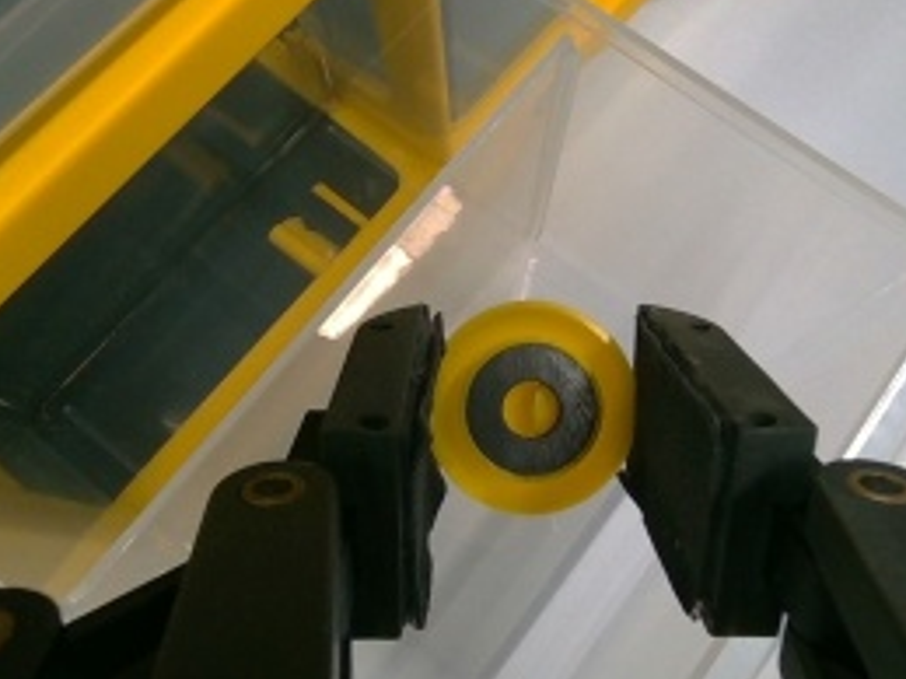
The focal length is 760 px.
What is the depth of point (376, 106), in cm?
19.6
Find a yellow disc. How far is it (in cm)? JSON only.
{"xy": [540, 330], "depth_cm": 9.6}
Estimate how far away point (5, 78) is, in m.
0.087
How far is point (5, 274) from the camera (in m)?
0.097
